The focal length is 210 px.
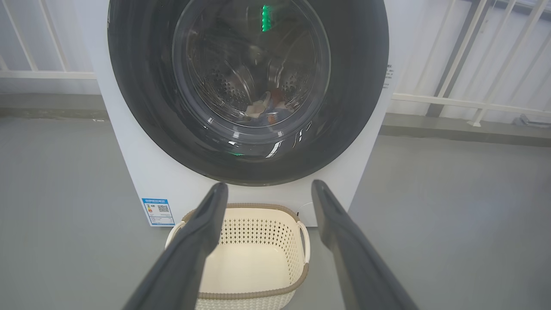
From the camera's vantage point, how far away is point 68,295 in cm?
42.9

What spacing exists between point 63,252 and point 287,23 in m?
0.74

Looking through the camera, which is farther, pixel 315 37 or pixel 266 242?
pixel 266 242

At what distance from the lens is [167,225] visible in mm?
560

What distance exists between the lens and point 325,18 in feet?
1.04

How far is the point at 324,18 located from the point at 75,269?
2.468ft

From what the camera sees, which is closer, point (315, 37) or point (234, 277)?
point (315, 37)

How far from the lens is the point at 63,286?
1.451 ft

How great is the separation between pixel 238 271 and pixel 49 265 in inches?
17.91

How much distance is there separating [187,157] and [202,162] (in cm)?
3.0

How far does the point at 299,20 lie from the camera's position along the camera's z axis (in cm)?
34.0

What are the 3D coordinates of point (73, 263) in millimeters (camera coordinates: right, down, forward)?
(-491, 277, 483)

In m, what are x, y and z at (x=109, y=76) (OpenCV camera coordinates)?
(-0.275, -0.122, 0.339)

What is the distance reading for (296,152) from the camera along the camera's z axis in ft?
1.39

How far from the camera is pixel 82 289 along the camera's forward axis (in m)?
0.45

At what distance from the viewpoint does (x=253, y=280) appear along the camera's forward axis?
0.48 metres

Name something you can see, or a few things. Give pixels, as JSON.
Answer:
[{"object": "basket", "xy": [258, 233]}]
